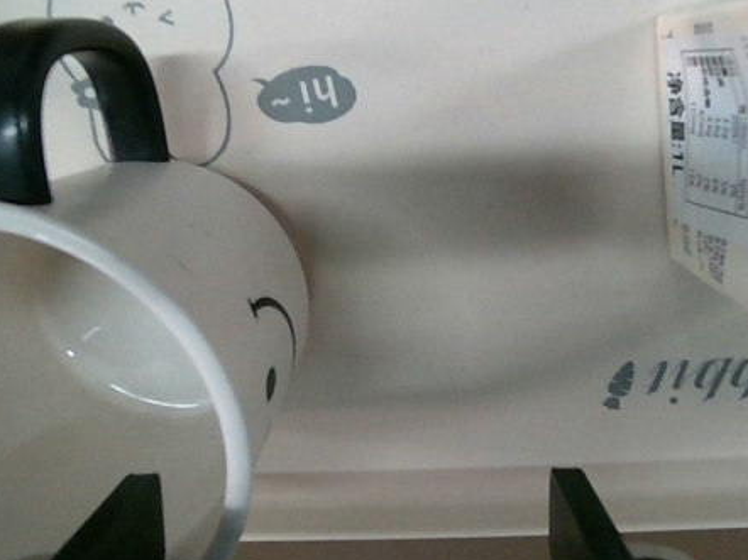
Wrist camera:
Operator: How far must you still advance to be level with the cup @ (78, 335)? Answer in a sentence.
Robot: The approach-axis offset between the TCP and the cup @ (78, 335) is 1.8 inches.
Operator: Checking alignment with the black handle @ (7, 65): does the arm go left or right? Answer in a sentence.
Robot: To bring the tool in line with the black handle @ (7, 65), nudge it left.
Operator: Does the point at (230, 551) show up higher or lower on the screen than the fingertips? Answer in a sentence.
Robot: The point at (230, 551) is lower in the image.
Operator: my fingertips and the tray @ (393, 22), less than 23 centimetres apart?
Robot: Yep.
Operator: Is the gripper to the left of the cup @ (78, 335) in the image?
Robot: Nope.
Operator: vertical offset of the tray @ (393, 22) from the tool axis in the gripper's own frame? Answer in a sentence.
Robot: The TCP, moving up or down in the end effector's frame to center on the tray @ (393, 22), needs to go 4.7 inches up.
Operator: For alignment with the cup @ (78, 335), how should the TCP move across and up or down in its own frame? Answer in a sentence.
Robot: The alignment correction needed for the cup @ (78, 335) in the gripper's own frame is 3.6 inches left and 1.1 inches up.
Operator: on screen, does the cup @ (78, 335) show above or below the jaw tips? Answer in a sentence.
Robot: In the 2D image, the cup @ (78, 335) is above the jaw tips.
